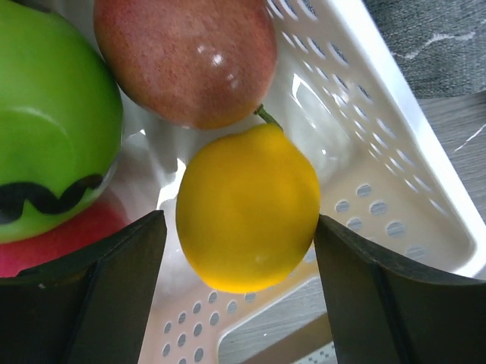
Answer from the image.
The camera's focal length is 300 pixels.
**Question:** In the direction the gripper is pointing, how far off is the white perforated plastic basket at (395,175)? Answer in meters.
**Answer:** The gripper's remaining advance to be level with the white perforated plastic basket at (395,175) is 0.008m.

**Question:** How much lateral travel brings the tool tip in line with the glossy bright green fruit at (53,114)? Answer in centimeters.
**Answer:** Relative to the jaws, the side-to-side position of the glossy bright green fruit at (53,114) is 4.8cm left.

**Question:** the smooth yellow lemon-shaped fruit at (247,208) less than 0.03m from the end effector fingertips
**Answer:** No

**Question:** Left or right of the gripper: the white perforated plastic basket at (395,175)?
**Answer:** The white perforated plastic basket at (395,175) lies to the gripper's right.

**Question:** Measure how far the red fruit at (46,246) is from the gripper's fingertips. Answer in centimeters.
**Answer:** Distance from the claw tips to the red fruit at (46,246) is estimated at 8.2cm.

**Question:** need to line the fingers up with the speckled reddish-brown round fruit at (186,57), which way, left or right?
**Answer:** Aligning the TCP with the speckled reddish-brown round fruit at (186,57) requires a shift to the left.

